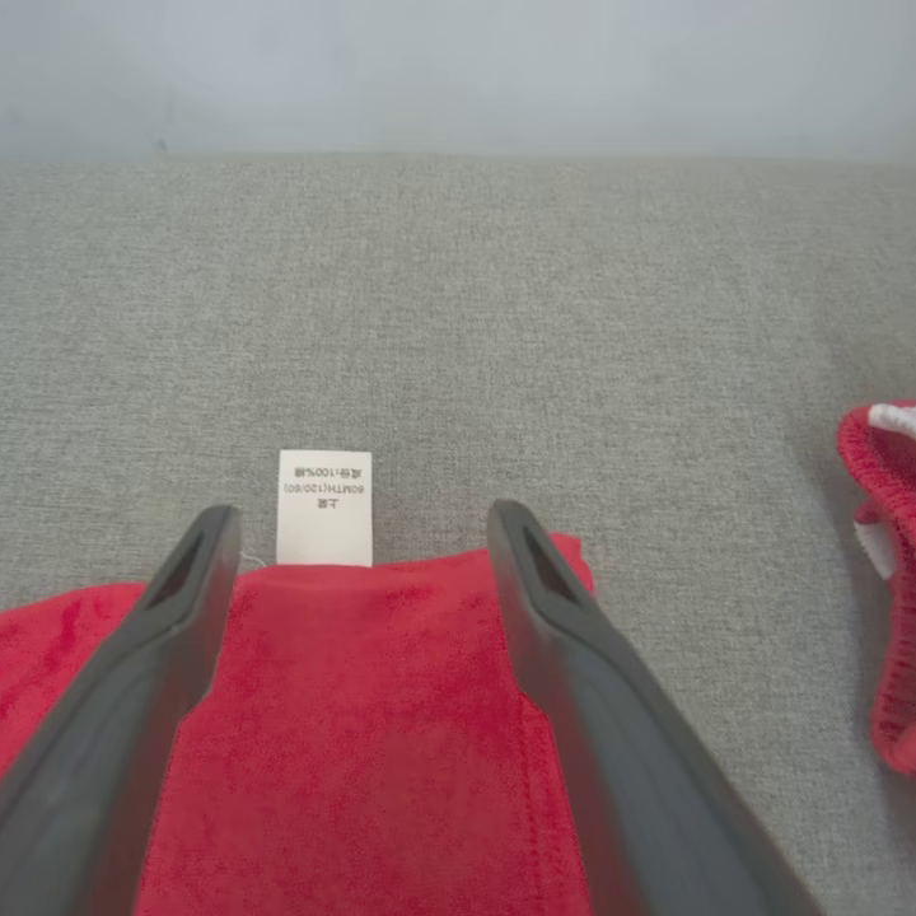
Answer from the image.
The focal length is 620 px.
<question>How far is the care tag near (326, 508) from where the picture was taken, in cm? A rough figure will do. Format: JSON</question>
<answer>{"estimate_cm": 18}</answer>
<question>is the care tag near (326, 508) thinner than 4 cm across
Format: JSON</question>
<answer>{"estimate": true}</answer>
